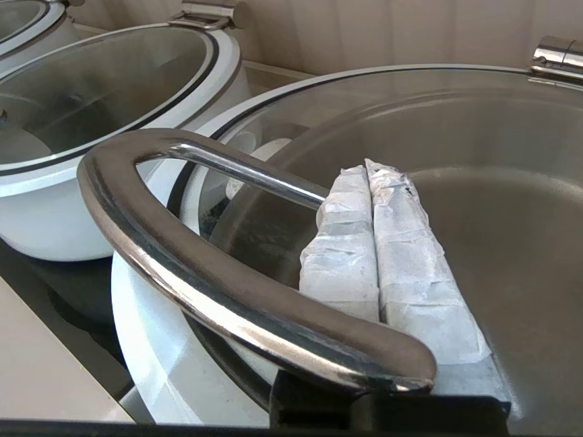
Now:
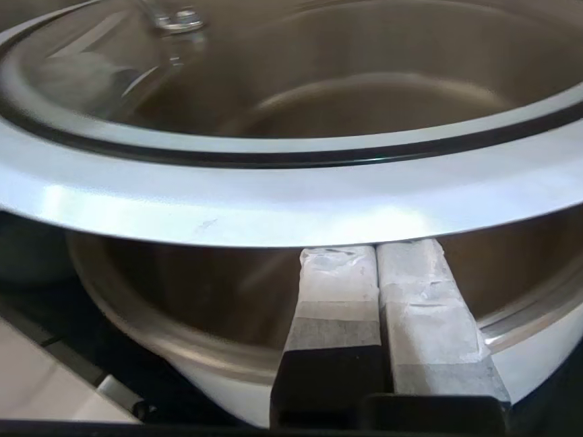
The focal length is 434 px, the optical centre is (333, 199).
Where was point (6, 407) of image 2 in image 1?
out of view
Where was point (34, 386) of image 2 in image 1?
out of view
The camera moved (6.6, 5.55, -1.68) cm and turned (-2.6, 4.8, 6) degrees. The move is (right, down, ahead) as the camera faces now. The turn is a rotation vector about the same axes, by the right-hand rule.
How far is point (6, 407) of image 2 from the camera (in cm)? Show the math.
In image 1: out of view, so can't triangulate
Estimated depth ≈ 27.8 cm
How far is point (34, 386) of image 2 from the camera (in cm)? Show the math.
In image 1: out of view, so can't triangulate
Estimated depth ≈ 28.6 cm
